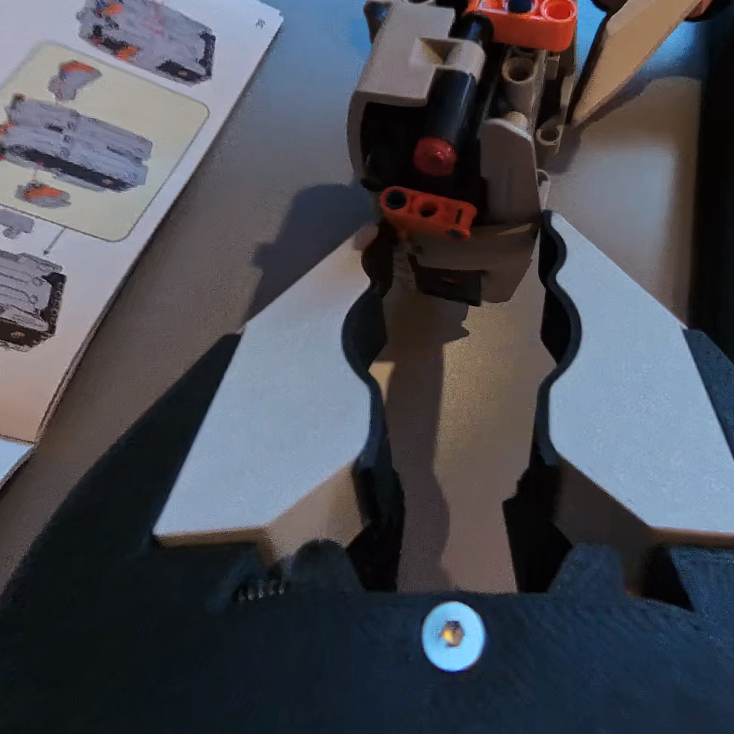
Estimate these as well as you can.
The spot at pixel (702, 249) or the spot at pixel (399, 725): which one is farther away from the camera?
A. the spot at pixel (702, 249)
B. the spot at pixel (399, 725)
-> A. the spot at pixel (702, 249)
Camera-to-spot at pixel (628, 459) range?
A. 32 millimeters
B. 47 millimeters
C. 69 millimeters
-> C. 69 millimeters
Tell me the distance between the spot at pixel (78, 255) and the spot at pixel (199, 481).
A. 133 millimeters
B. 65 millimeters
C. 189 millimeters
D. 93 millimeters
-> A. 133 millimeters
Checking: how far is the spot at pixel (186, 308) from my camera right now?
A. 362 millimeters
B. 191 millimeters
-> B. 191 millimeters
